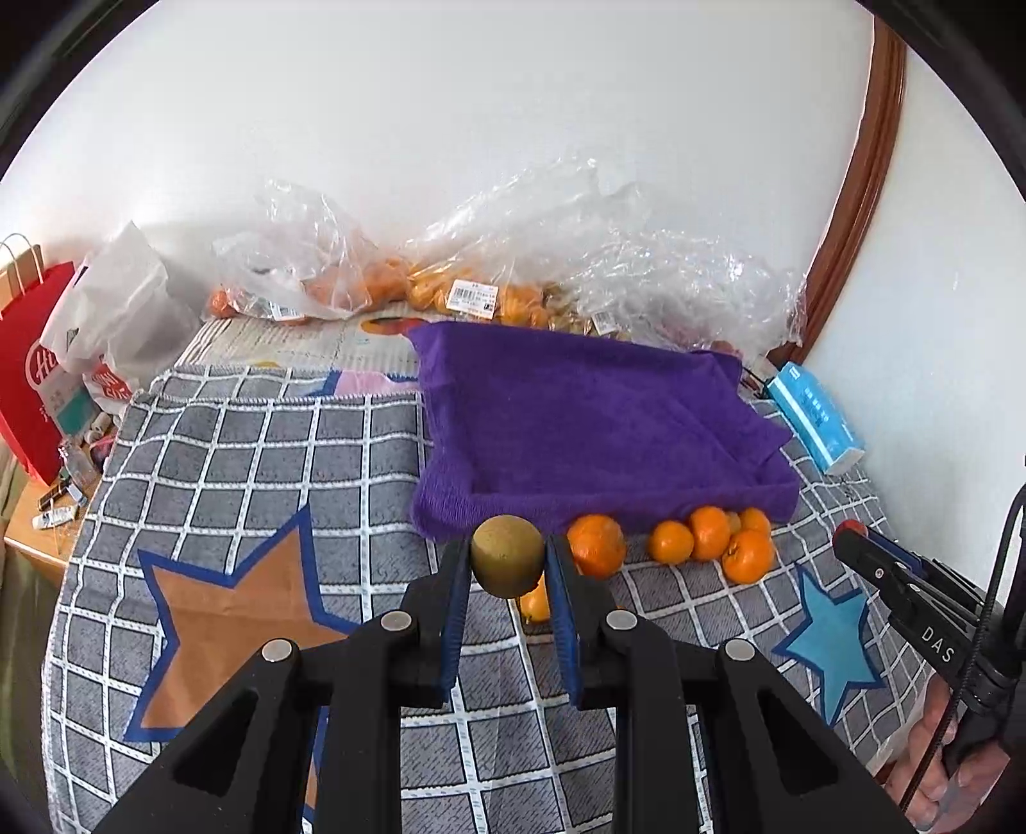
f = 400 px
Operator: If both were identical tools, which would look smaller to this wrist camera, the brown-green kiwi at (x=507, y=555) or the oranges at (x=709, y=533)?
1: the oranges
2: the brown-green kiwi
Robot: 1
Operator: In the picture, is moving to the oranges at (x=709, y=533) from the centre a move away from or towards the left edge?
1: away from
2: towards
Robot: 1
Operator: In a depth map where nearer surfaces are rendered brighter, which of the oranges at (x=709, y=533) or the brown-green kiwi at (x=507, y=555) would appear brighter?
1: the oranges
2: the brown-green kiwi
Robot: 2
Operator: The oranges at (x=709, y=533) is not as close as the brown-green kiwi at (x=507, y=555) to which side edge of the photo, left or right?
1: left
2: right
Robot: 1
